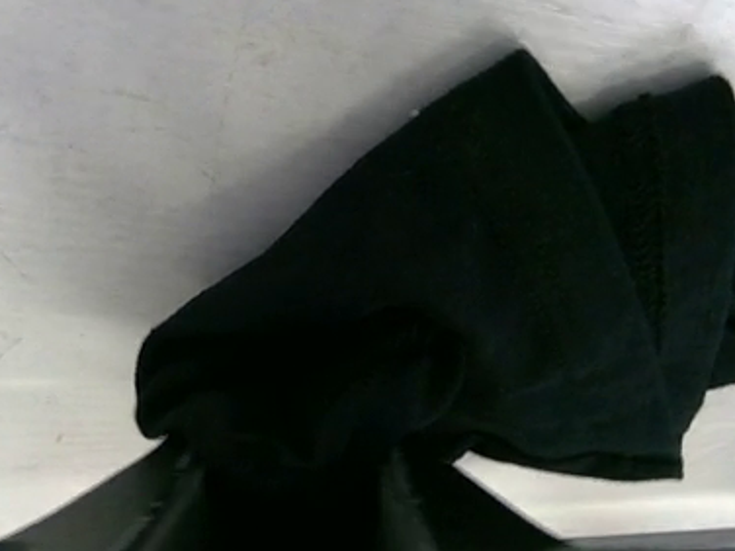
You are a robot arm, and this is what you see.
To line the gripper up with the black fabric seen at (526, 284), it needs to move 3 cm to the right.
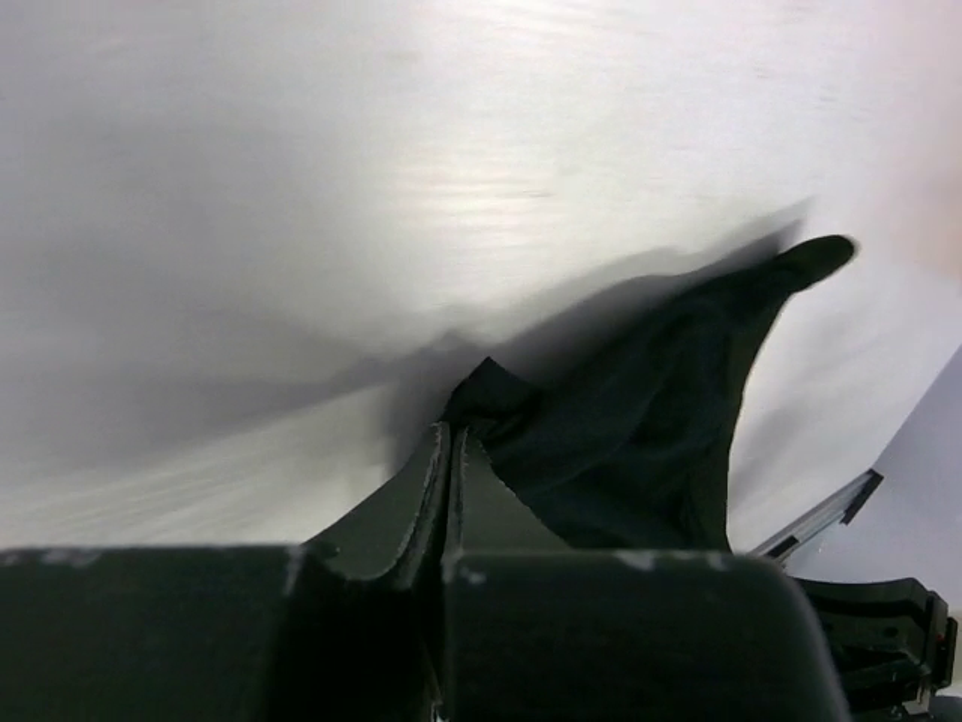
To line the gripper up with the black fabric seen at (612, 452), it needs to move 5 cm to the right.
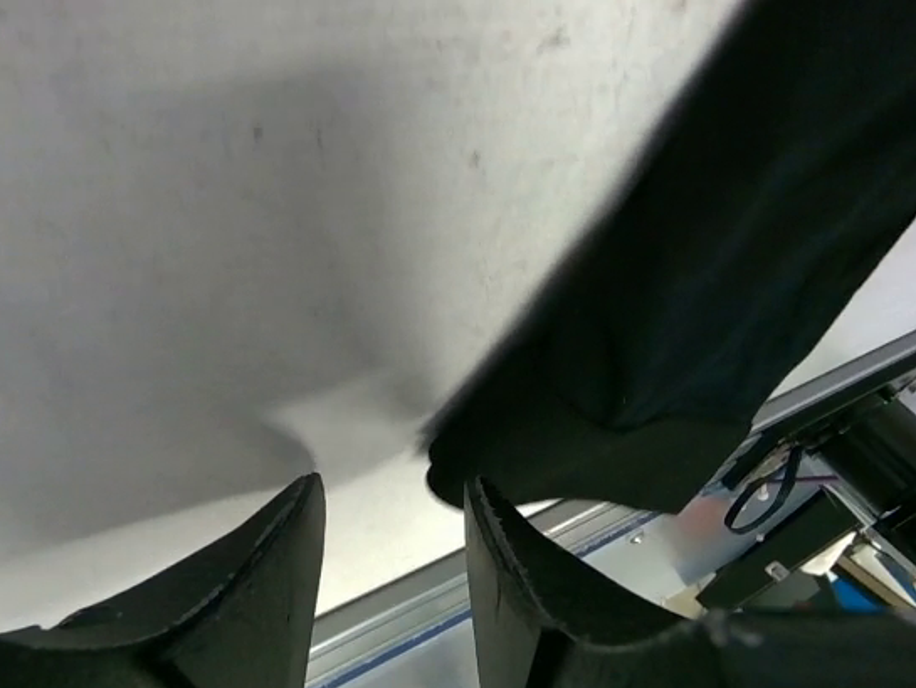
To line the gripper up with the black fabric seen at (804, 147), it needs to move 7 cm to the right.
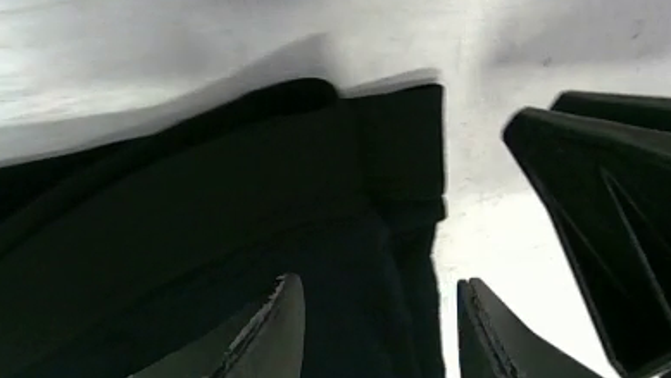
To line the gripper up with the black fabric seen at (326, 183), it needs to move 2 cm to the left.
